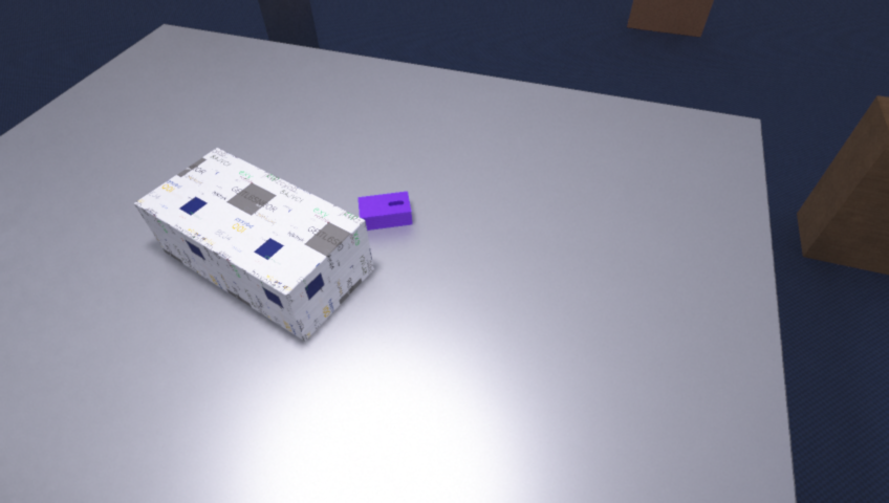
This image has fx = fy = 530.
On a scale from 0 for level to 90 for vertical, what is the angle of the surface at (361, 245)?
approx. 90°

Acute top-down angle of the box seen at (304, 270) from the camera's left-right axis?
approx. 33°

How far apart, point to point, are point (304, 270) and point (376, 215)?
approx. 6.3 in

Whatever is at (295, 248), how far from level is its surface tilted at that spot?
approx. 0°

